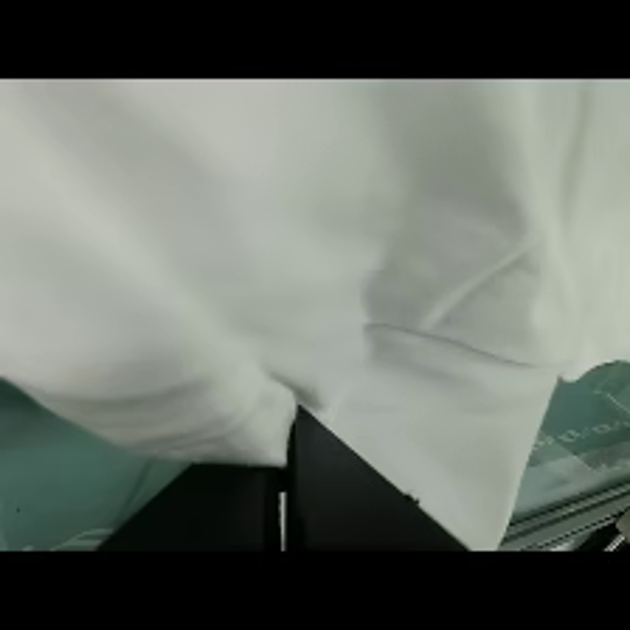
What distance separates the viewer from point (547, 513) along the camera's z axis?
16.17 inches

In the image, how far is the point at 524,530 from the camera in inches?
16.05

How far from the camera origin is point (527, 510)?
1.268ft

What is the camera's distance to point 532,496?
372mm

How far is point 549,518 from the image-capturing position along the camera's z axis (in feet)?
1.378

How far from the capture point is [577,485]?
40.3 centimetres

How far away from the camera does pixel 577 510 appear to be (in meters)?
0.441
